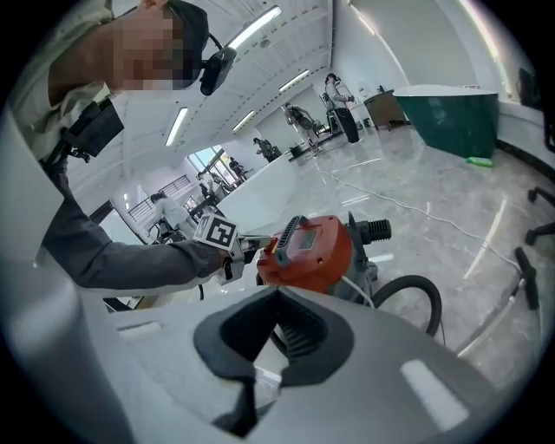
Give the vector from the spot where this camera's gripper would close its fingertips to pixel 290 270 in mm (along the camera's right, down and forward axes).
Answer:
(30, 54, 156)

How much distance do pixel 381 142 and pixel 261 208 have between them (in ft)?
7.029

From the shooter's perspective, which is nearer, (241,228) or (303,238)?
(303,238)

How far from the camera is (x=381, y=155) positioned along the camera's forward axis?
127.0 centimetres

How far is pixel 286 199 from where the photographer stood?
1.864 m

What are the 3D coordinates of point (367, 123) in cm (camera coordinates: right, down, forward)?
(275.9, -302.6, 307.8)

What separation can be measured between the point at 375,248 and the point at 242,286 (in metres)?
0.986

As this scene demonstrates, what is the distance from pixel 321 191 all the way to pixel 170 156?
189.56 inches

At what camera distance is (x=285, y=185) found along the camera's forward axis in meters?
1.984

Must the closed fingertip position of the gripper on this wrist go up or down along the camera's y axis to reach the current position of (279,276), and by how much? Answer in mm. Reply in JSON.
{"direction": "down", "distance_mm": 74}

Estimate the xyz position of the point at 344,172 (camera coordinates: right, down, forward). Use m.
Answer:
(0.845, -0.618, 1.528)

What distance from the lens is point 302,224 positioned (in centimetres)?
33.6

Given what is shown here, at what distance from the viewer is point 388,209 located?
0.699m

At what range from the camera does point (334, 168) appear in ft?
6.061

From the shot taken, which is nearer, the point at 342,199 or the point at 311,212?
the point at 342,199

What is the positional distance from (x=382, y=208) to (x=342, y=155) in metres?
1.861

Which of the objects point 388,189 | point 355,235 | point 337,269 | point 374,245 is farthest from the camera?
point 388,189

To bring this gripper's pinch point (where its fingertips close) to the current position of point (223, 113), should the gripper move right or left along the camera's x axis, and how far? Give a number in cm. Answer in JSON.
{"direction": "left", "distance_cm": 183.4}

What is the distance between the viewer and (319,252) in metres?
0.243

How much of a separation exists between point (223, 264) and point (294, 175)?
91.88 inches

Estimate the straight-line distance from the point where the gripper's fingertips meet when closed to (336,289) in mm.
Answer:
189

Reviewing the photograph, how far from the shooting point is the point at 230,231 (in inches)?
11.78

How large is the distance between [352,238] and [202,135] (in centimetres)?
553.3

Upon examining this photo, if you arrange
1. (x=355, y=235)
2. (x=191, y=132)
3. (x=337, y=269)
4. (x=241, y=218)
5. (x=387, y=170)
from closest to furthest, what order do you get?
1. (x=337, y=269)
2. (x=355, y=235)
3. (x=387, y=170)
4. (x=241, y=218)
5. (x=191, y=132)

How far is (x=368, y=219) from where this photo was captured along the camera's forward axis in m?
0.752

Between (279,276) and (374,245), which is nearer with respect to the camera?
(279,276)

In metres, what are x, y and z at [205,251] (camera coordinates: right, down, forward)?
(-0.162, 0.071, 0.264)
